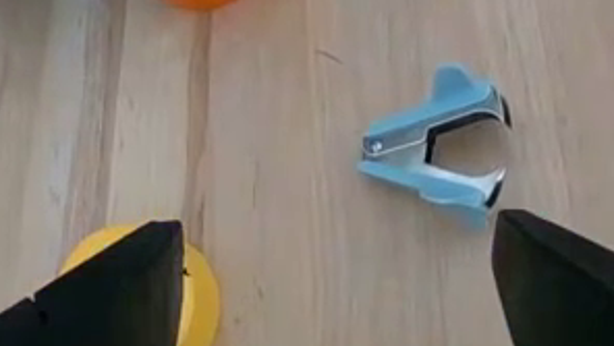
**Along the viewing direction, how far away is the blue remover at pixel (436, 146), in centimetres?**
The blue remover at pixel (436, 146) sits about 25.4 centimetres away.

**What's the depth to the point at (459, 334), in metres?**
About 0.235 metres.

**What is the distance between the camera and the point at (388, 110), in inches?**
It's 10.5 inches away.

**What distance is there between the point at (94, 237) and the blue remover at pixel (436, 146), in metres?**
0.137 metres

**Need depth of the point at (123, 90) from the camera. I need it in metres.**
The point at (123, 90) sits about 0.311 metres away.

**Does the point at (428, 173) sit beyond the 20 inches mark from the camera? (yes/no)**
no

